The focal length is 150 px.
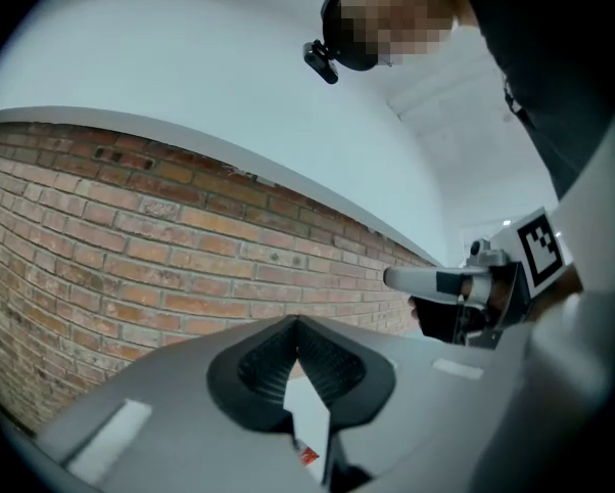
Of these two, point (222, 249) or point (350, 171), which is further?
point (350, 171)

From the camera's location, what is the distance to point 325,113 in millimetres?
464

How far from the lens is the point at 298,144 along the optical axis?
38.3cm

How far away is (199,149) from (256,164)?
0.16 m

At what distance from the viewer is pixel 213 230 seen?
374 mm

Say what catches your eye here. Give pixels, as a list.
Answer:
- red packet (306, 456)

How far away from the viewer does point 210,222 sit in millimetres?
372

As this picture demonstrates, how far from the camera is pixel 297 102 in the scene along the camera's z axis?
39.3cm

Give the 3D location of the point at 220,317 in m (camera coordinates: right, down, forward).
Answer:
(-0.239, 0.199, 0.367)

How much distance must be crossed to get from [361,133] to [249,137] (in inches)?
21.10

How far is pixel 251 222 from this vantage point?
439 millimetres

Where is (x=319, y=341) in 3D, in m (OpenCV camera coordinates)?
(0.007, 0.055, 0.081)

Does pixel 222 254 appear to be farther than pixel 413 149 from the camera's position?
No

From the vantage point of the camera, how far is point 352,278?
26.83 inches

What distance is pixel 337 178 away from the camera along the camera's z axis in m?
0.46

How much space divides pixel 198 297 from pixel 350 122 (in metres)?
0.85

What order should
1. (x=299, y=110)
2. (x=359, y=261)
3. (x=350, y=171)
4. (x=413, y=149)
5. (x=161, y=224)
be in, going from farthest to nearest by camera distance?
(x=413, y=149)
(x=359, y=261)
(x=350, y=171)
(x=299, y=110)
(x=161, y=224)

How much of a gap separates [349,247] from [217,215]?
0.54 m
